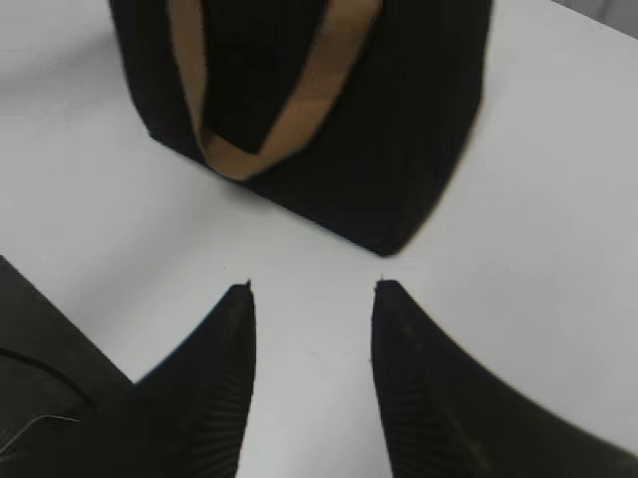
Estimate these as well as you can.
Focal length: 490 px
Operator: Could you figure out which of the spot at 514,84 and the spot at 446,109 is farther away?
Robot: spot at 514,84
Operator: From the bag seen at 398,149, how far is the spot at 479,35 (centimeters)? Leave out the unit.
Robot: 7.8
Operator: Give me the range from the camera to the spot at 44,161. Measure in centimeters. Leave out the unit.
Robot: 45.2
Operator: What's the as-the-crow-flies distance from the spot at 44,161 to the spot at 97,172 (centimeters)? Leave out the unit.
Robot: 5.2
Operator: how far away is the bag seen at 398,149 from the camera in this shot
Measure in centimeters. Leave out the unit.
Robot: 30.6
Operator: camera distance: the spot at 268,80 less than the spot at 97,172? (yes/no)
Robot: yes
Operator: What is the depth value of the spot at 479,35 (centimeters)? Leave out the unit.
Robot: 26.8
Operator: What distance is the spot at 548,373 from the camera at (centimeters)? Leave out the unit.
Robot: 35.4
